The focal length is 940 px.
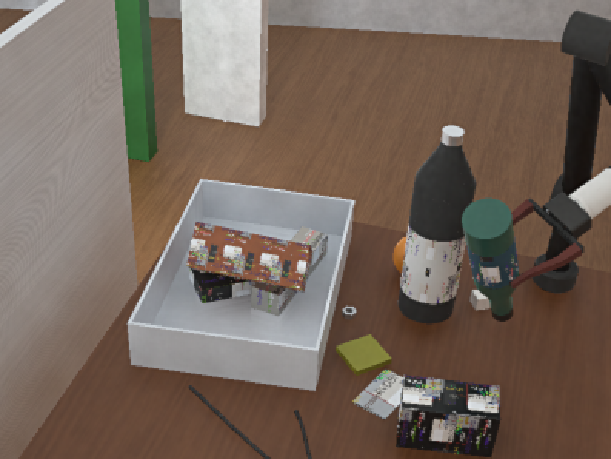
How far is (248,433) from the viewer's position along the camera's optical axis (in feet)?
4.033

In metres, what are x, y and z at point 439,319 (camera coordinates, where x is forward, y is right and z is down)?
(1.427, 0.205, 0.138)

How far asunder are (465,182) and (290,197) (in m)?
0.374

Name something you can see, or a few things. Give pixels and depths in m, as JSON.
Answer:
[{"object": "tile", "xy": [363, 355], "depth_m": 1.350}, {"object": "box", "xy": [448, 416], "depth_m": 1.174}]

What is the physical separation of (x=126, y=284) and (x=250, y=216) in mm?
350

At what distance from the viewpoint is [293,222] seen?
1606mm

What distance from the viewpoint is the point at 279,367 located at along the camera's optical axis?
128.5 cm

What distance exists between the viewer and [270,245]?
1371 millimetres

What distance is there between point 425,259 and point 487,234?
0.266m

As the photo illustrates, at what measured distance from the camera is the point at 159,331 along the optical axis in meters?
1.285

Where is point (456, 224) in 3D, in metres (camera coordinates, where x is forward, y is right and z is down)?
(1.326, 0.214, -0.008)

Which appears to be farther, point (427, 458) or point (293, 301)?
point (293, 301)

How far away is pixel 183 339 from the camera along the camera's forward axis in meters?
1.285

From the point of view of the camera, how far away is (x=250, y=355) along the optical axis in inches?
50.43

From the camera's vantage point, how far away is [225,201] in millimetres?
1606

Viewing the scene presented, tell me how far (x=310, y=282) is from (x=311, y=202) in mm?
153
